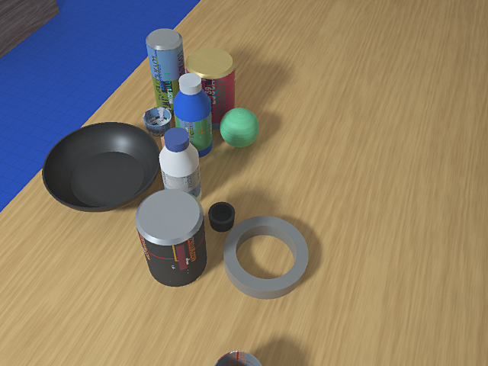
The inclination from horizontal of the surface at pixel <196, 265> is 90°.
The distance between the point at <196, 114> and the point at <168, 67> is 101 millimetres.
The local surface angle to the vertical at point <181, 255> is 0°.
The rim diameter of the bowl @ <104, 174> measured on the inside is 154 millimetres.
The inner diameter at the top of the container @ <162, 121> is 41 millimetres.
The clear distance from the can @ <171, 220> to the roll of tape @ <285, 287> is 21 millimetres.
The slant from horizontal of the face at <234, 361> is 90°.
